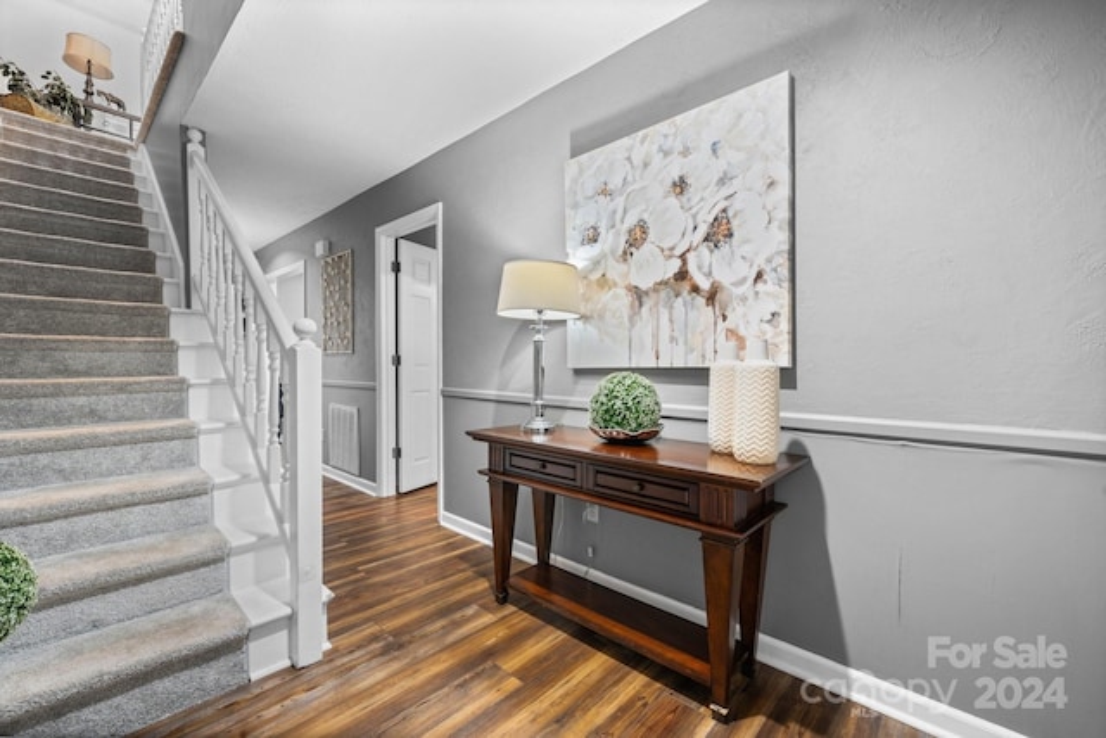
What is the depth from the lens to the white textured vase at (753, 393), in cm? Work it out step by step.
Edge pixels: (756, 337), (755, 465)
True size parallel to the image plane ~ 38.0 cm
Size in pixels = sqrt((756 - 755)**2 + (465 - 337)**2) = 128 px
Focal length ~ 490 px
Depth = focal length * true size / size in pixels = 490 * 38.0 / 128 = 145.5 cm
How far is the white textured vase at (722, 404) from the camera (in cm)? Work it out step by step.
Edge pixels: (726, 341), (718, 453)
True size parallel to the image plane ~ 36.2 cm
Size in pixels = sqrt((726 - 718)**2 + (453 - 341)**2) = 112 px
Depth = focal length * true size / size in pixels = 490 * 36.2 / 112 = 158.4 cm
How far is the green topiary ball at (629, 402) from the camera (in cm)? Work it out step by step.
Edge pixels: (588, 404), (661, 404)
True size parallel to the image plane ~ 25.8 cm
Size in pixels = 661 - 588 = 73 px
Depth = focal length * true size / size in pixels = 490 * 25.8 / 73 = 173.2 cm
